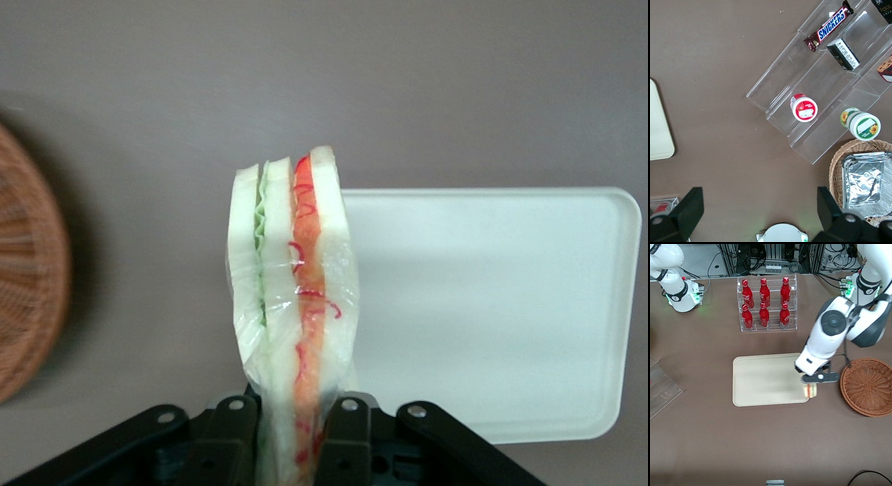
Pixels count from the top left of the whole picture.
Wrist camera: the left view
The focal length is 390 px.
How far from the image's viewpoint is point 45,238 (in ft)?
0.985

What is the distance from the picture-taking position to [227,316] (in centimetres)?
38.1

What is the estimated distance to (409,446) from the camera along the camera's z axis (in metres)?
0.102

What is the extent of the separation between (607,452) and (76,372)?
1.841ft

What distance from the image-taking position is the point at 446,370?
0.402 meters

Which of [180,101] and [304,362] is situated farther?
[180,101]

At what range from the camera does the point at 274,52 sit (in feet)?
1.146

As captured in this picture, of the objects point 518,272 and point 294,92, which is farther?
point 518,272

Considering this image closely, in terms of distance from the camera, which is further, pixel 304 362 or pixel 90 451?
pixel 304 362

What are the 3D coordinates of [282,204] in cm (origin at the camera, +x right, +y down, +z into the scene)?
(-1.7, -1.7, 15.2)

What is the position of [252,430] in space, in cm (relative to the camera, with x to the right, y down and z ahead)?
(-2.0, 5.0, 10.7)

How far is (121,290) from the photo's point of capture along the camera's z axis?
369 mm

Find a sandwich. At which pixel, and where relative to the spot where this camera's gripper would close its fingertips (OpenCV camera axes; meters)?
(309, 294), offset (0.006, -0.036, -0.025)

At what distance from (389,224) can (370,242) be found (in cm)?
2.5

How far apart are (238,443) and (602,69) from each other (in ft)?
1.478

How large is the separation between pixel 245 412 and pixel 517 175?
35.7 centimetres

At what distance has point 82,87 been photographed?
34.2 cm

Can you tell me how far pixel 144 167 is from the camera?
35.5 cm
